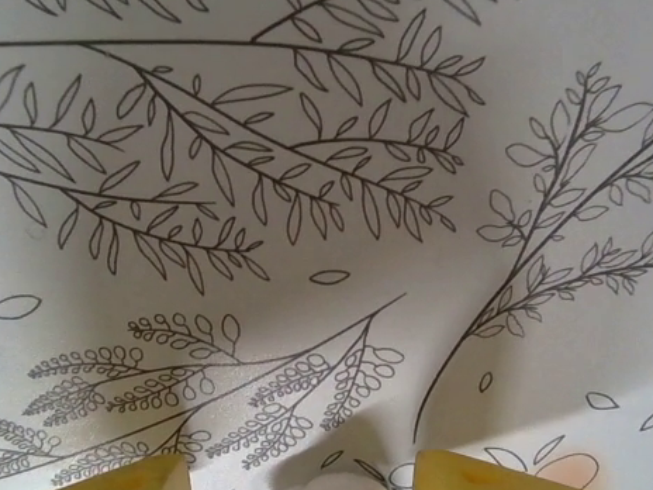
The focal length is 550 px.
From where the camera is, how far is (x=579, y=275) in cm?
8.7

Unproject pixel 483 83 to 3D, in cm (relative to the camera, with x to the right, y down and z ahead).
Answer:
(2.0, -2.1, 7.4)

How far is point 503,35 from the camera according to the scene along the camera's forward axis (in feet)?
0.236

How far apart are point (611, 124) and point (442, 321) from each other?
0.037 meters

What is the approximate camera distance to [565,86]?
7.5 cm

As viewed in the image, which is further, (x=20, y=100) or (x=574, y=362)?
(x=574, y=362)

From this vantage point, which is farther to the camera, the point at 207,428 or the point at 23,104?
the point at 207,428

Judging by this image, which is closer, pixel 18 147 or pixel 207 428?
pixel 18 147

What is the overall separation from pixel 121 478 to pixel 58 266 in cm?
3.2

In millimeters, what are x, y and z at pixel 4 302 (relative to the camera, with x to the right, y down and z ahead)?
(-48, 9, 79)

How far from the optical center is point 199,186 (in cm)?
7.5

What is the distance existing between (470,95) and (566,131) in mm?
15

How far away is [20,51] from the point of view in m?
0.066

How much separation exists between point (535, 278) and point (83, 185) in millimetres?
68

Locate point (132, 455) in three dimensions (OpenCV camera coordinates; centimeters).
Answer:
(-3.4, 3.7, 9.2)

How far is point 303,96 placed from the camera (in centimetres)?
7.2

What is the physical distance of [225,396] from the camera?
0.293 ft

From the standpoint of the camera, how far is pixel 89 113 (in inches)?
2.76

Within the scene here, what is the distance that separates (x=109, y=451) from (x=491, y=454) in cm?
6.8

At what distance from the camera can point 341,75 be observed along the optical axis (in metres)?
0.072
